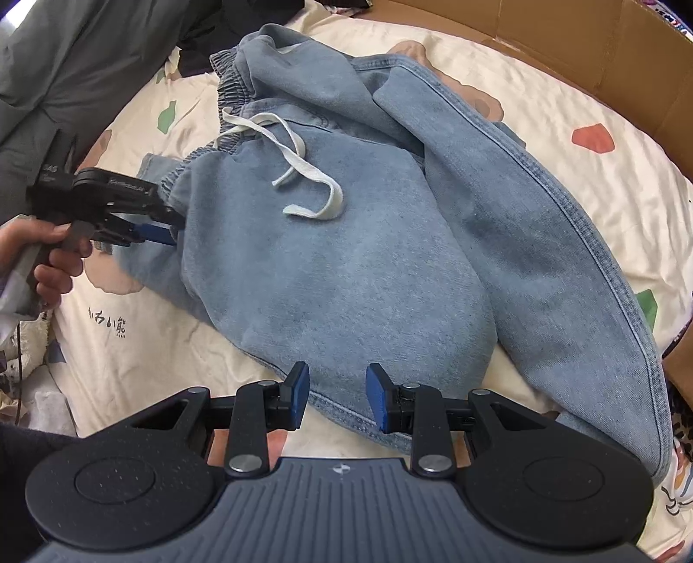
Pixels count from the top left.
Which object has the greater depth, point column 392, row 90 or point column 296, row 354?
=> Point column 392, row 90.
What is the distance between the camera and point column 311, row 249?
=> 10.3 in.
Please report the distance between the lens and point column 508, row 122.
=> 13.0 in.
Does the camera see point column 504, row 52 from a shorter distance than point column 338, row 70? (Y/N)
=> N.
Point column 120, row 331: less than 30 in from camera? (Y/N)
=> Y.
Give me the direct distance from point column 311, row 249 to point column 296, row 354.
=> 3.4 in.
